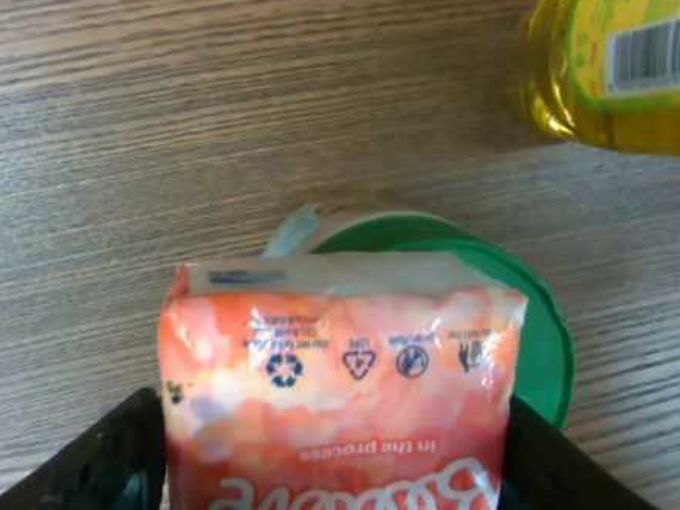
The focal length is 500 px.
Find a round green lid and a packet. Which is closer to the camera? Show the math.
Round green lid: at (408, 233), depth ~ 11.1 cm
Packet: at (340, 354), depth ~ 6.8 cm
Comparison: 6.8 < 11.1
Answer: packet
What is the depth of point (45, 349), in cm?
17.5
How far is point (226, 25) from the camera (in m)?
0.163
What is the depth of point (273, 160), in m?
0.173
